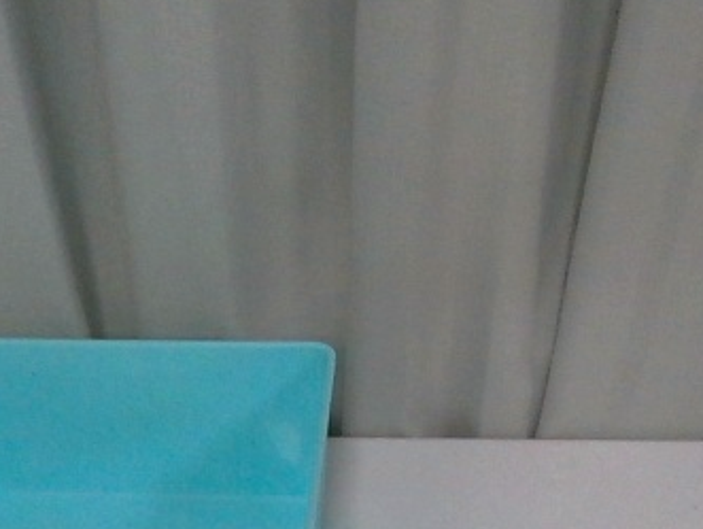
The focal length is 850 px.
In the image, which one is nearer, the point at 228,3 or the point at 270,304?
the point at 228,3

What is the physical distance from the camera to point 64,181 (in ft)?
1.563

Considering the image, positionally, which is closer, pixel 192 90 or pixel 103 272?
pixel 192 90

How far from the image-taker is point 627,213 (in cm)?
46.3

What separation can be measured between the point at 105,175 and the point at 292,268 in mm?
115

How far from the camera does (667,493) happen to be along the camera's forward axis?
0.498m

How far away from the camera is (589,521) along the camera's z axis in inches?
18.74

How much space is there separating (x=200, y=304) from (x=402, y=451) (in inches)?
6.34

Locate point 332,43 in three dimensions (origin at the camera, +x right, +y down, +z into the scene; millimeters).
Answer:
(-9, -110, 445)

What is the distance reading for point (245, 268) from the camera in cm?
48.6

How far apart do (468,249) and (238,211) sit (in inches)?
5.11

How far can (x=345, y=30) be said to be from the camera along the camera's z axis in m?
0.443

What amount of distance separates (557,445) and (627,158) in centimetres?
20.0

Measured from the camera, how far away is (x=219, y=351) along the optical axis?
451 millimetres

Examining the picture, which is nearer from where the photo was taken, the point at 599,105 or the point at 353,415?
the point at 599,105

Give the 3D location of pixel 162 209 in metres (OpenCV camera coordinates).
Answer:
(-0.102, -0.029, 0.468)

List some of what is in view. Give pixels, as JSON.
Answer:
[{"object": "open turquoise plastic bin", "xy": [309, 487]}]

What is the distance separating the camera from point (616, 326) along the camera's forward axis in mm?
501
